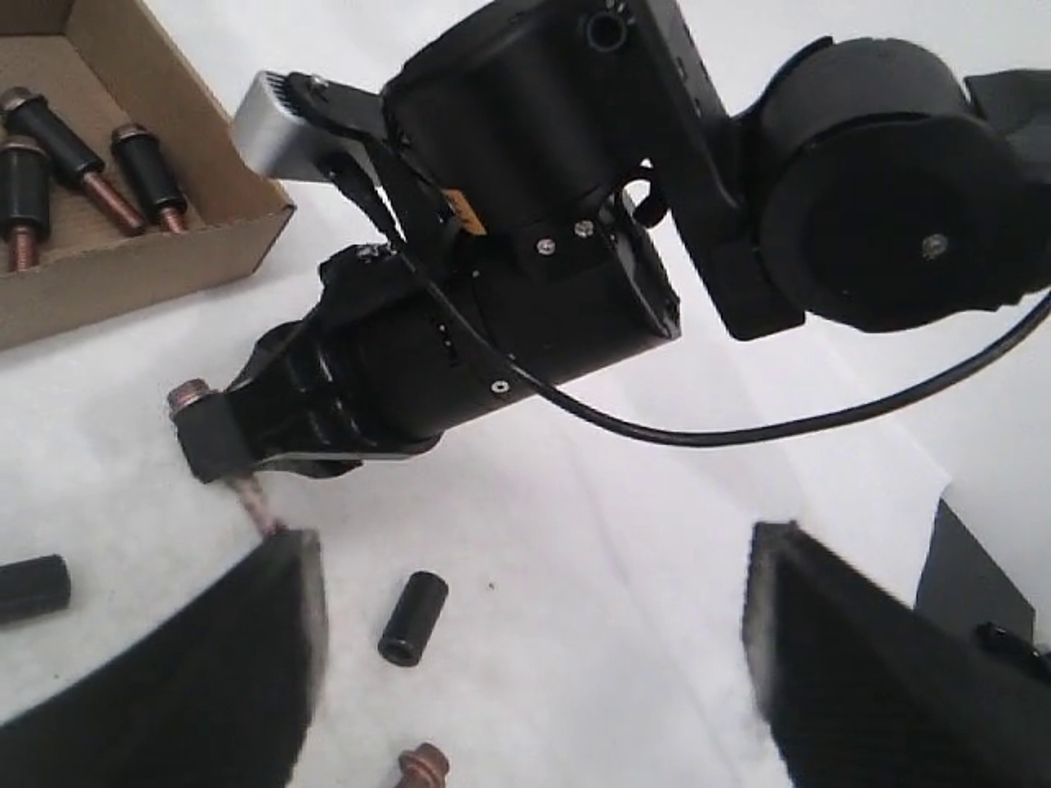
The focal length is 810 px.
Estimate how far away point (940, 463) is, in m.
0.67
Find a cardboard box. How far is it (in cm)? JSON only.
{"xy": [166, 247], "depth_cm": 30.4}
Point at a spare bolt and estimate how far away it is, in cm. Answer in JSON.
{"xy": [422, 764], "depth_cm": 28.4}
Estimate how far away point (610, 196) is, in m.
0.20
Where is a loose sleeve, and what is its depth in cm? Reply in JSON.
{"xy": [413, 618], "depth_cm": 30.6}
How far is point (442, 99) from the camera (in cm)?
18.5
